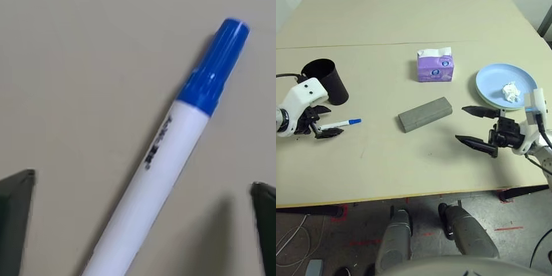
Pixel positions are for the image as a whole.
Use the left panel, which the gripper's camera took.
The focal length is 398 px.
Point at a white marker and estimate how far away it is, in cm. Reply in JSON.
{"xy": [158, 199], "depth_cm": 14.2}
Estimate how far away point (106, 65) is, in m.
0.152
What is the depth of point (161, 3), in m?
0.148
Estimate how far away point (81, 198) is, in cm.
15.5
